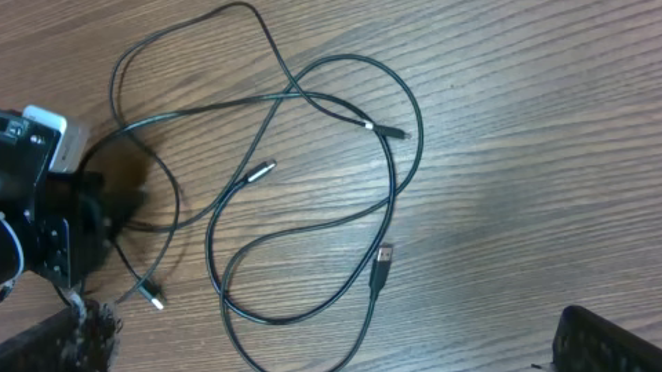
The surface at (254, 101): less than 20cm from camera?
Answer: No
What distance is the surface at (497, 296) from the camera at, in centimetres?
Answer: Approximately 37.3cm
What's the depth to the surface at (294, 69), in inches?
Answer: Approximately 15.9in
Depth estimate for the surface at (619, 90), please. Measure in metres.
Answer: Approximately 0.345m
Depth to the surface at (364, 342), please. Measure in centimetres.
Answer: Approximately 39.9cm
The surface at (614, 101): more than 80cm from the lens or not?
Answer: No
